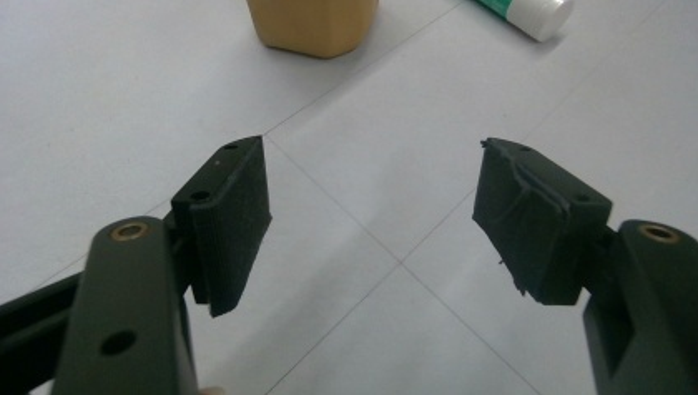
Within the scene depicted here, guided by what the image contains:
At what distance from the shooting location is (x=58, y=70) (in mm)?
203

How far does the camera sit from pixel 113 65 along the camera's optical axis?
0.675 ft

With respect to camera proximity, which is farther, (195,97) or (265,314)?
(195,97)

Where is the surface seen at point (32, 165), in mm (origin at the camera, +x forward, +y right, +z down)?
(172, -152, -16)

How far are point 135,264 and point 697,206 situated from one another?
22.1 cm

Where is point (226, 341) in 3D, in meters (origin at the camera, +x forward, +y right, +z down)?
(0.134, -0.045, 0.054)

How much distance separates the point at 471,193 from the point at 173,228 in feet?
0.423

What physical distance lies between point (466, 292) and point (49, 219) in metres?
0.181

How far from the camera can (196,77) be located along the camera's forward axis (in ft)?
0.662

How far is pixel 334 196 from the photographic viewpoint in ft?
0.540

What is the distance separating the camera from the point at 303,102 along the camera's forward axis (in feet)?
0.633

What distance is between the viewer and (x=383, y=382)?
0.418ft

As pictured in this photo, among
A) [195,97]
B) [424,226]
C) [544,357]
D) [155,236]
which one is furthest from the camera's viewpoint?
[195,97]

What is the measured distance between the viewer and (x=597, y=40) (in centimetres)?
21.7

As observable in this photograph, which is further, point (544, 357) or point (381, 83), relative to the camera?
point (381, 83)

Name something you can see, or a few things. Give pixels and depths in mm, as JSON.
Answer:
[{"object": "tan cup", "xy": [313, 24], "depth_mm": 185}, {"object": "green-and-white tube", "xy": [532, 14], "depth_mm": 202}]

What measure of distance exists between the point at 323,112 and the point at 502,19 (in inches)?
5.35

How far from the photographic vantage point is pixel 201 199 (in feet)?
0.258
